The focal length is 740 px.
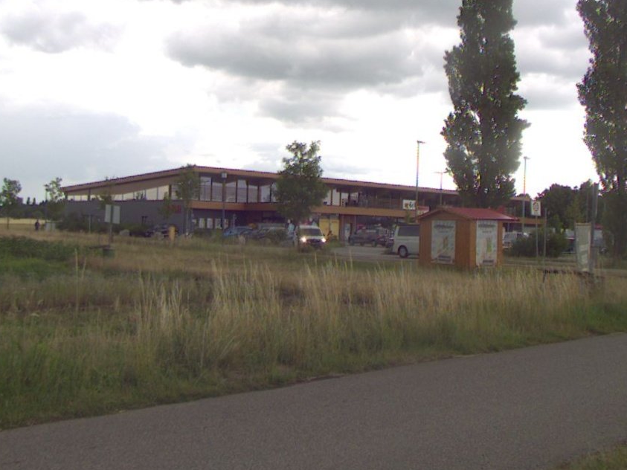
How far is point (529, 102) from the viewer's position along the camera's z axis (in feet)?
125

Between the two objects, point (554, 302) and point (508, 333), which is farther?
point (554, 302)

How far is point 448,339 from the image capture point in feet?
31.7

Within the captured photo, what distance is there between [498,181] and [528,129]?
115 inches

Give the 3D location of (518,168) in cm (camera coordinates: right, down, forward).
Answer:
(1019, -318, 3782)

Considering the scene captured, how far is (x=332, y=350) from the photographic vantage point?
821 centimetres

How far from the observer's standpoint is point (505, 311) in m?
11.2

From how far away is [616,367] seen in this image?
8.41 metres

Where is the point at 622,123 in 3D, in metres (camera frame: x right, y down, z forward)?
(12.76, -4.43, 31.75)

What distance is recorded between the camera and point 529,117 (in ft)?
124

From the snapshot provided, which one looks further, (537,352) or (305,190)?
(305,190)

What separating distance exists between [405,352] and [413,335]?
0.80 meters

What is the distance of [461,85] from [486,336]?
1142 inches

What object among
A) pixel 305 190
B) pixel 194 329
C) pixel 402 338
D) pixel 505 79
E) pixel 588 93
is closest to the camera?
pixel 194 329

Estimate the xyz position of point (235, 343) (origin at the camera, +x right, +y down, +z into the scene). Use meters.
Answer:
(-0.81, 1.09, 7.61)

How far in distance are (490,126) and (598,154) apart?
6021mm

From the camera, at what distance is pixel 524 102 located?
3805 centimetres

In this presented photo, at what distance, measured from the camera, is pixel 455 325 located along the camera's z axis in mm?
10017

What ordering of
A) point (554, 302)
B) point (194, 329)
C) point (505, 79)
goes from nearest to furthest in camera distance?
point (194, 329)
point (554, 302)
point (505, 79)

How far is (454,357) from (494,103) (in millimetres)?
30237

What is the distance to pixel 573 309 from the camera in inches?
478

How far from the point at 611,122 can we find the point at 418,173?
23.8m

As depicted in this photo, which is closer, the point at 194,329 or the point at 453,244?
the point at 194,329
